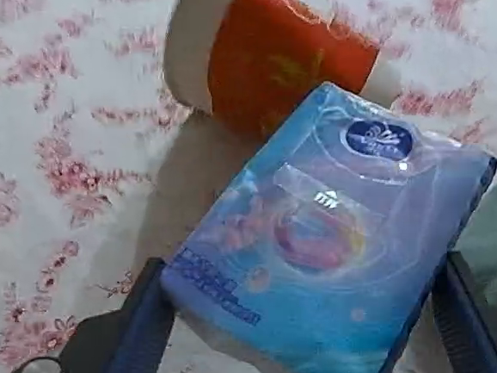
Question: If they were matching objects, which would take up more pixels in this wrist-camera shot, the blue tissue pack or the orange-and-white cup? Format: JSON
Answer: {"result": "the blue tissue pack"}

Question: Suppose a radar at the camera lens pinged once. Would the echo off the blue tissue pack arrive after the echo off the orange-and-white cup? Format: JSON
Answer: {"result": "no"}

Question: Reading the picture as a north-up map, is the orange-and-white cup further north than the blue tissue pack? Format: JSON
Answer: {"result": "yes"}

